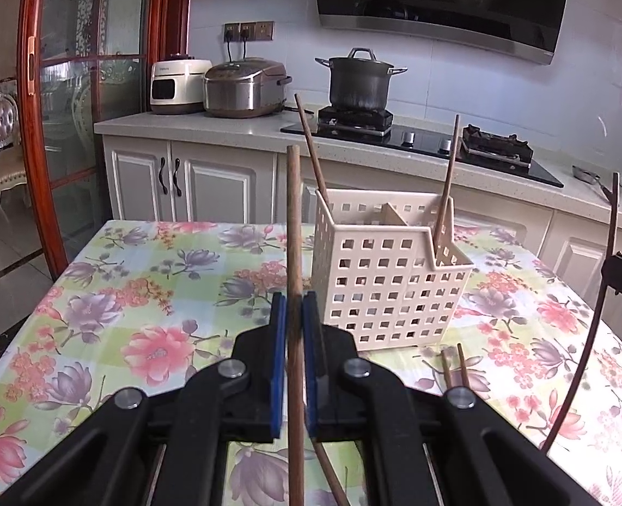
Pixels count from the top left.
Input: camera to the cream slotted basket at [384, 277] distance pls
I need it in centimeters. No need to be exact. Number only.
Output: 29
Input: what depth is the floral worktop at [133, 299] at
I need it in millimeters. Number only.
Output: 373
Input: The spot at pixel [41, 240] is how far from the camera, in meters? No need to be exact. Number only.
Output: 1.07
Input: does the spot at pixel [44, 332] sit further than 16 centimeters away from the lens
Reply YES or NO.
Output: YES.
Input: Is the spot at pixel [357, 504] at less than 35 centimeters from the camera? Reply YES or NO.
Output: YES.
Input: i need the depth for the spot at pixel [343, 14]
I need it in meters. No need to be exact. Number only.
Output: 1.01
